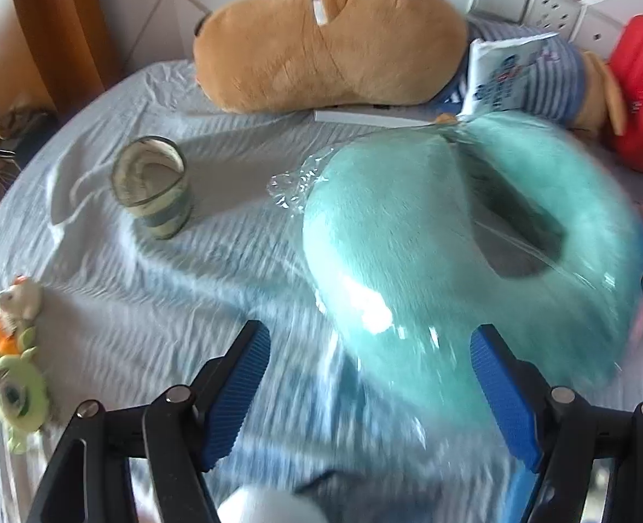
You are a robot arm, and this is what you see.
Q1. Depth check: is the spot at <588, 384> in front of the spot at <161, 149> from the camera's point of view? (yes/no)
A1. Yes.

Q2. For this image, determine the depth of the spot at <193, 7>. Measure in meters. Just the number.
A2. 0.416

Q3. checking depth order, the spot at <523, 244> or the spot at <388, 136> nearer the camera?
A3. spot at <523, 244>

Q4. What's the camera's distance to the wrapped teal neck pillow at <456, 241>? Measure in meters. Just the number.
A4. 0.177

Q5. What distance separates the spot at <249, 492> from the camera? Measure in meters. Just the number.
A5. 0.182

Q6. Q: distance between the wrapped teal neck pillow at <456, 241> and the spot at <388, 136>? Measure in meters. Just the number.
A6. 0.099

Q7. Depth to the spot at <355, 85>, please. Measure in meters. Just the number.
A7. 0.281

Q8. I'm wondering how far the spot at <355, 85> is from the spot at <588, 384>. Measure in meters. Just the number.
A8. 0.305

